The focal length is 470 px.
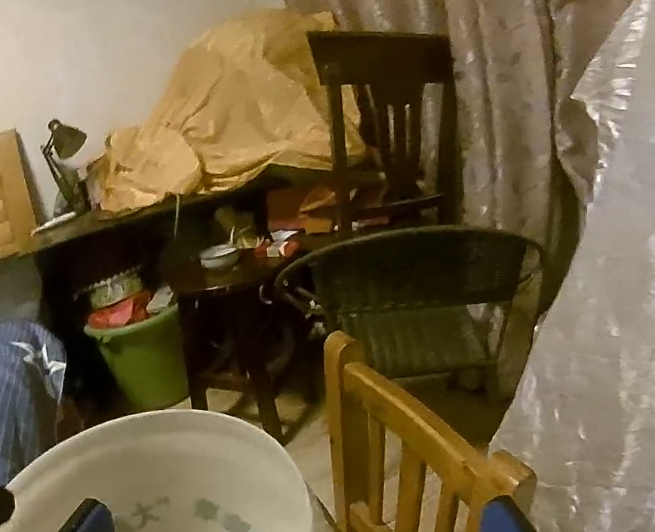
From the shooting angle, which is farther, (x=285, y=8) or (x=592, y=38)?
(x=285, y=8)

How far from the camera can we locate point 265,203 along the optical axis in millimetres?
1417

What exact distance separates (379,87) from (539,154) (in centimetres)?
38.8

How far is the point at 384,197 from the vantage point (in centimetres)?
120.0

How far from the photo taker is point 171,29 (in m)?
1.843

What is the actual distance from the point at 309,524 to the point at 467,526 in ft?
0.428

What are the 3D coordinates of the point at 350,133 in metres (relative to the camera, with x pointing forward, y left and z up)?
(1.290, -0.068, 0.382)

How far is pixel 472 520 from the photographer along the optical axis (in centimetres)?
26.8

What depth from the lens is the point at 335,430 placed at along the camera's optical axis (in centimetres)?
45.6

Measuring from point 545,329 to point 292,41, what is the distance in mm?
1419

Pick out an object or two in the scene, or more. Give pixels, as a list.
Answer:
- wooden chair (419, 460)

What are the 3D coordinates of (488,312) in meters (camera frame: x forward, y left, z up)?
(1.084, -0.394, -0.101)

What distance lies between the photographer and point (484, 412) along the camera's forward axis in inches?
44.89

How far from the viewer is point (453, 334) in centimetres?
95.6

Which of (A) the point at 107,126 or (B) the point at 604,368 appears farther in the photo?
(A) the point at 107,126

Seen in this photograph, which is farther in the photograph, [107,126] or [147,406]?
[107,126]

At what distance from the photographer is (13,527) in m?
0.246

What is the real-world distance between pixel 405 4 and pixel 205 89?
0.744m
